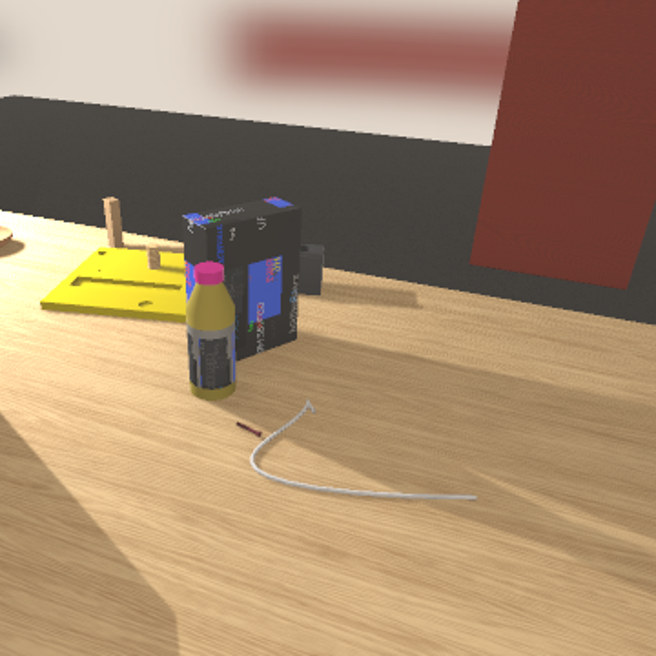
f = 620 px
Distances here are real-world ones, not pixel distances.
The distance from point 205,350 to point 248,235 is 13.7 centimetres.
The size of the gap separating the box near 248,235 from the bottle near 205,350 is 0.8 centimetres.
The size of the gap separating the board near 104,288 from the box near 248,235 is 6.7 centimetres.
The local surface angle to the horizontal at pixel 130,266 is 0°.
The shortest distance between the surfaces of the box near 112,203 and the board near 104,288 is 2.0 centimetres.
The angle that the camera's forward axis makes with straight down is 61°.
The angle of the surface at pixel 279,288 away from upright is 0°.
